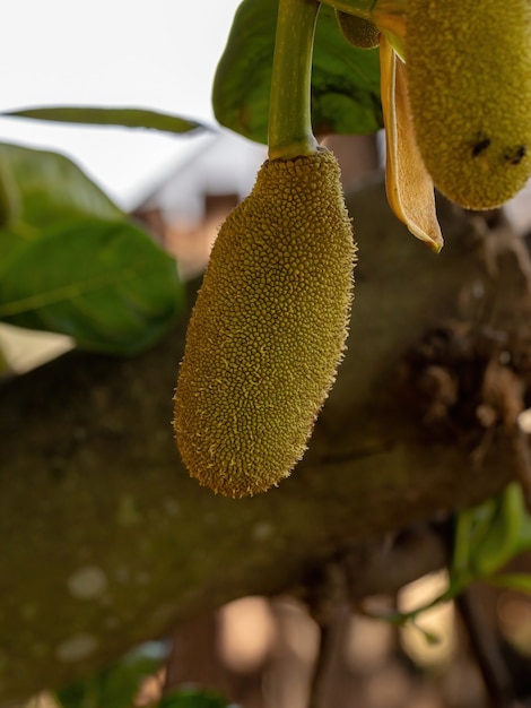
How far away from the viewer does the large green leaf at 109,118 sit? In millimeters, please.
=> Somewhere near 643 millimeters.
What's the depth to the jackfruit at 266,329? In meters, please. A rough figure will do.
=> Maybe 0.50 meters.
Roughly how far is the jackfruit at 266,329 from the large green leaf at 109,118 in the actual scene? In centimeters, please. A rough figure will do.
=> About 19 centimeters apart.
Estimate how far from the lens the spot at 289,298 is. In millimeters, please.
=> 503 millimeters.
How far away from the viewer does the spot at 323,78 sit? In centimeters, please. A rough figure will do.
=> Maybe 66 centimeters.
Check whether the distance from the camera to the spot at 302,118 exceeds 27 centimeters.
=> Yes.
